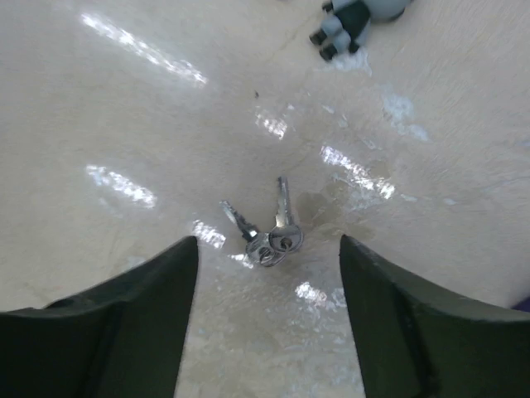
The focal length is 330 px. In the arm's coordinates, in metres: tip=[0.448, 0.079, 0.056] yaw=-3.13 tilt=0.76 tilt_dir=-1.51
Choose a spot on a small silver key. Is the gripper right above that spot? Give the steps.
Small silver key: at (286, 236)
Where the gripper would land: (272, 226)
Error right in the picture ≈ 0.008 m
Error up in the picture ≈ -0.006 m
Picture right, in the arm's axes = (cos(yaw), sin(yaw)) = (cos(-3.13), sin(-3.13)) = (-1.000, -0.012)
Picture up, in the arm's axes = (-sin(yaw), cos(yaw)) = (0.012, -1.000)
Move = error right × picture right + error up × picture up = 0.008 × (-1.000, -0.012) + (-0.006) × (0.012, -1.000) = (-0.008, 0.006) m
New position = tip + move = (0.448, 0.079) + (-0.008, 0.006) = (0.440, 0.085) m
Length of the move = √((-0.008)² + 0.006²) = 0.010 m
Lined up (within 0.02 m)? 0.010 < 0.02, so yes
